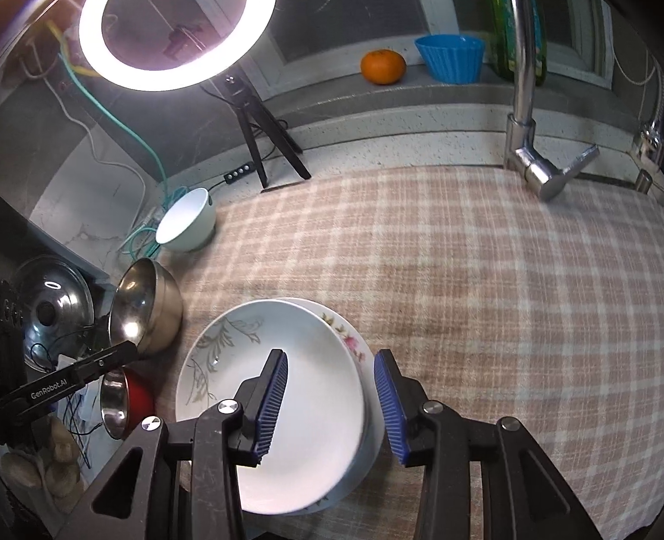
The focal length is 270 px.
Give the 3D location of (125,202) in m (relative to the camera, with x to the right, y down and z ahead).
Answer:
(-0.528, -0.185, 0.517)

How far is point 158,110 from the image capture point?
397 mm

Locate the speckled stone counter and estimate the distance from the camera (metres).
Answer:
[415, 135], 0.395 metres

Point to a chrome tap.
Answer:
[523,118]

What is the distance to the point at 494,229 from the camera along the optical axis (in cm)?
23.5

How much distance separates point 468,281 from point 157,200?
2.451 feet

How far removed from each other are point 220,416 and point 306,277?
8.59 inches

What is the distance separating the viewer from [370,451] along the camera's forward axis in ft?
0.521

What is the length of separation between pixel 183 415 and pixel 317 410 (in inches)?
5.17

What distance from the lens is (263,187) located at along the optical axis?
0.454 meters

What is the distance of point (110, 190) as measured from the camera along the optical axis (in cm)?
47.1

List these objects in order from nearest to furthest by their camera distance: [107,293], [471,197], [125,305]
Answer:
[471,197]
[125,305]
[107,293]

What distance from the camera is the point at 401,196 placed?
299 mm

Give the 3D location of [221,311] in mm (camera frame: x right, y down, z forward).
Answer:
(-135, 49, 303)

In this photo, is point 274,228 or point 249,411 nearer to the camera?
point 249,411

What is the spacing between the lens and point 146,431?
0.181ft

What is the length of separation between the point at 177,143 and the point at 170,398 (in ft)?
1.719

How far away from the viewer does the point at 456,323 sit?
0.208m

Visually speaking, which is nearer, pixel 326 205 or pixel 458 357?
pixel 458 357
